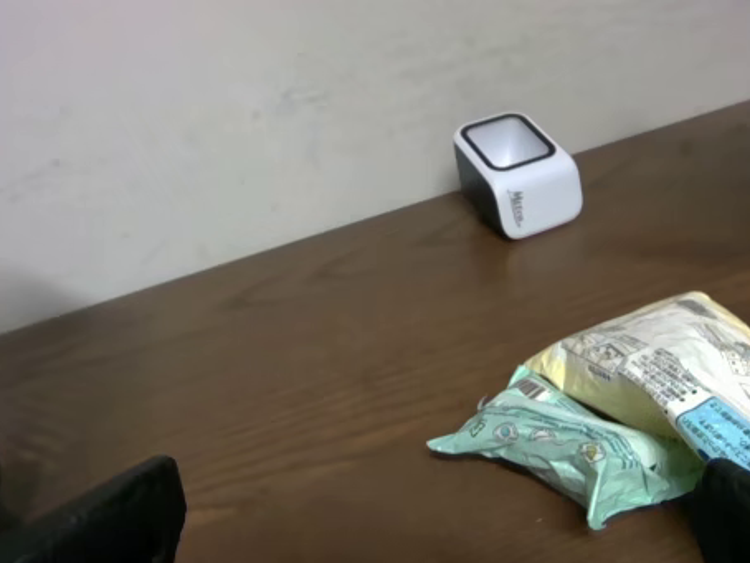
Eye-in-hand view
Would it be incorrect to say the white barcode scanner sits farther from the lens than the teal plastic packet seen at (621, 469)? Return JSON.
Answer: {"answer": "no"}
Would the white barcode scanner need a longer hook than the teal plastic packet seen at (621, 469) to pull it in to the camera? Return JSON.
Answer: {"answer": "yes"}
Should the camera pan right to bring the white barcode scanner to the centre of the shot? Return JSON.
Answer: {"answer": "yes"}
